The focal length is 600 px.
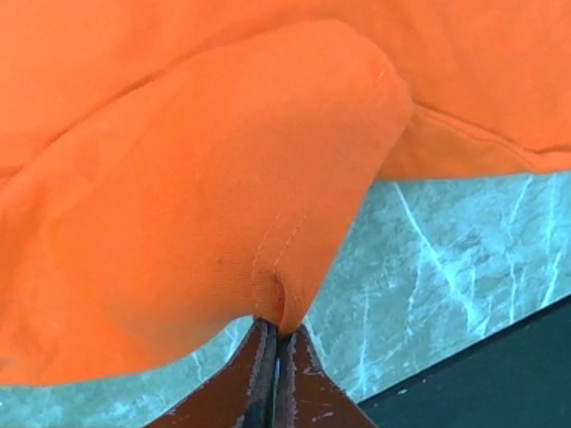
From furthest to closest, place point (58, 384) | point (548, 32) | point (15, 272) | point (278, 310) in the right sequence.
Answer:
1. point (548, 32)
2. point (58, 384)
3. point (15, 272)
4. point (278, 310)

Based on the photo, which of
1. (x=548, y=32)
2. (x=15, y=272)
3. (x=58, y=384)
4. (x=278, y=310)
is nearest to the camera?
(x=278, y=310)

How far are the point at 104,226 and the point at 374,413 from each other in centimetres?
16.8

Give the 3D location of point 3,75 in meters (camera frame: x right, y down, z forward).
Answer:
(-0.109, -0.053, 0.238)

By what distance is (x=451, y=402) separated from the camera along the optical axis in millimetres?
309

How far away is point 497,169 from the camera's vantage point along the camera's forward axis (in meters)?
0.291

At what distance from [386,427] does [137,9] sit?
0.230 m

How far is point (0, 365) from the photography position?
0.237 meters

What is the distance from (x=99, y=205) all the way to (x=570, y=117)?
0.233m

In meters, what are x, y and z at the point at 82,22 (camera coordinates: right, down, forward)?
(-0.079, -0.075, 0.242)

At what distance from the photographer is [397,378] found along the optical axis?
0.301 meters

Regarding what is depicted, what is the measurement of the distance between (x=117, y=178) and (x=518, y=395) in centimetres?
24.2

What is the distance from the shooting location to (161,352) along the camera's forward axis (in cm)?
23.4

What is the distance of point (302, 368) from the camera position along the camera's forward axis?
0.350 feet

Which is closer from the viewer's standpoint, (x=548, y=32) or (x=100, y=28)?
(x=100, y=28)

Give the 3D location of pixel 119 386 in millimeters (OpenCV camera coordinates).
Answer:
(-75, 78, 266)

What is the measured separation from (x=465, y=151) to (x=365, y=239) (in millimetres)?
64

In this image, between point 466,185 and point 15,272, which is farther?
point 466,185

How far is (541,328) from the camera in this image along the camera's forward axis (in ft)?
1.042

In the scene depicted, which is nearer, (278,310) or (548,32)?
(278,310)

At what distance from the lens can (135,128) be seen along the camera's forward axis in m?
0.236

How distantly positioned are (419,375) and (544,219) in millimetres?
106

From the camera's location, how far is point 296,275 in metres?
0.153
